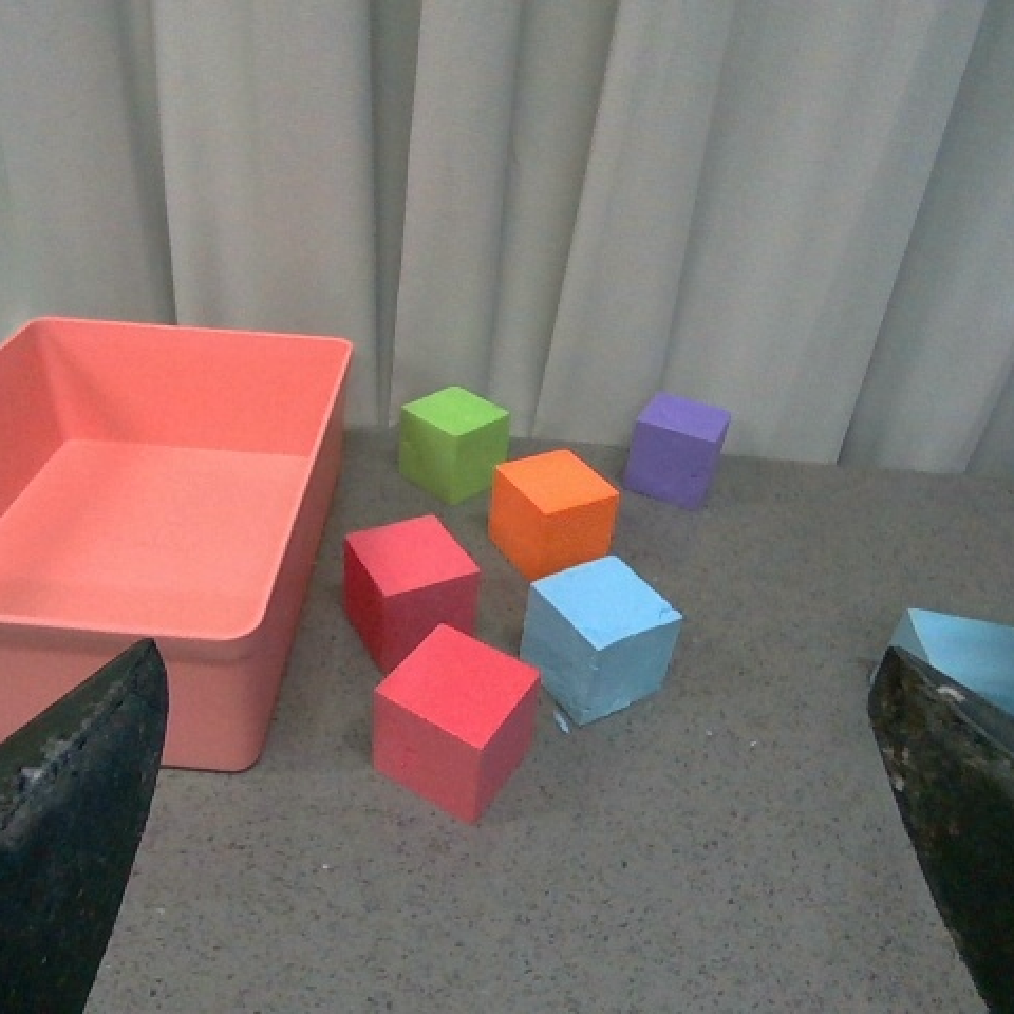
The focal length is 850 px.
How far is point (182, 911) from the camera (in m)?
0.36
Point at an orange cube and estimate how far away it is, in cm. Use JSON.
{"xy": [554, 508], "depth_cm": 53.4}
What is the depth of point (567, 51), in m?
0.58
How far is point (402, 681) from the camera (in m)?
0.40
